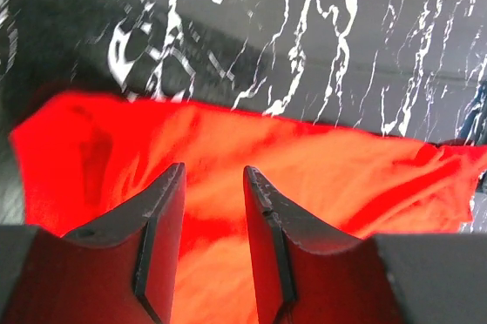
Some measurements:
Forward distance along the gripper's pointing direction, fingertips to the red cloth at [90, 150]? A rough figure will do. Reply in plain English.
Measured along the approach axis, the fingertips are short of the red cloth at [90, 150] by 16 mm.
The red cloth at [90, 150], relative to the gripper: left side or right side? Reply in plain English.
To line up with the red cloth at [90, 150], the gripper must shift left.
